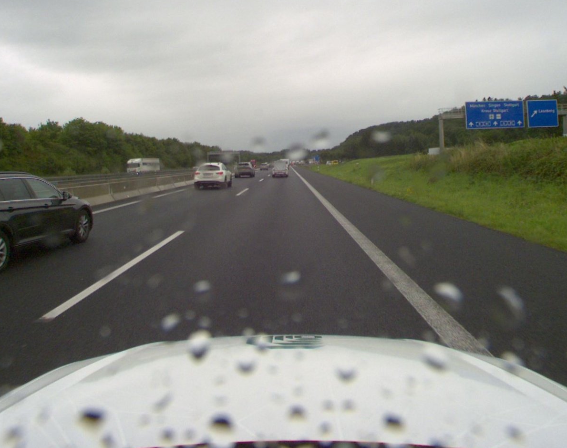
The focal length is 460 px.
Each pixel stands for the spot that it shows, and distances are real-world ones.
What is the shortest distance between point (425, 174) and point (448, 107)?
42985mm

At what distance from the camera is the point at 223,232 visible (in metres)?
10.7

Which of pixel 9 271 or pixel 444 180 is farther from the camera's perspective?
pixel 444 180

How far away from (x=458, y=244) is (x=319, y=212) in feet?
20.1

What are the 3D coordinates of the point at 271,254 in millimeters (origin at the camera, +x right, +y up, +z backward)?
(-201, -471, -7845)

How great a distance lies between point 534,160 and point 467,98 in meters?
52.6

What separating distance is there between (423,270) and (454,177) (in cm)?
1972

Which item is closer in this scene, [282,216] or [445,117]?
[282,216]

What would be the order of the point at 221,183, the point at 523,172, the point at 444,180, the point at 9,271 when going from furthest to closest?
the point at 221,183 → the point at 444,180 → the point at 523,172 → the point at 9,271

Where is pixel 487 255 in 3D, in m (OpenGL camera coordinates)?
(3.27, -0.47, -7.58)

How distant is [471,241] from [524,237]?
4.94ft

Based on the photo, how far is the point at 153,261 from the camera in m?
7.50

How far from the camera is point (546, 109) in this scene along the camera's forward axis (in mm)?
67562

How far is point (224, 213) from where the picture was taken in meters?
14.4

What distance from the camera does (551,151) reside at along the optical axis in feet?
58.7

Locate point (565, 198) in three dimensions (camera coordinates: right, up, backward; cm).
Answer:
(845, 80, -1397)

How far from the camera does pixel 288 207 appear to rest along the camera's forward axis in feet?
52.9

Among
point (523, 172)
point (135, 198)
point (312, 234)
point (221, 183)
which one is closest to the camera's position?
point (312, 234)

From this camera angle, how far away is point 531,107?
6737cm

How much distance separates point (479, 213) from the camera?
12.8 m

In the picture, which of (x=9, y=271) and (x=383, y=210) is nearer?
(x=9, y=271)

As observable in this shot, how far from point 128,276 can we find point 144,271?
0.98 ft

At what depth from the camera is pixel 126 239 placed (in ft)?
31.8
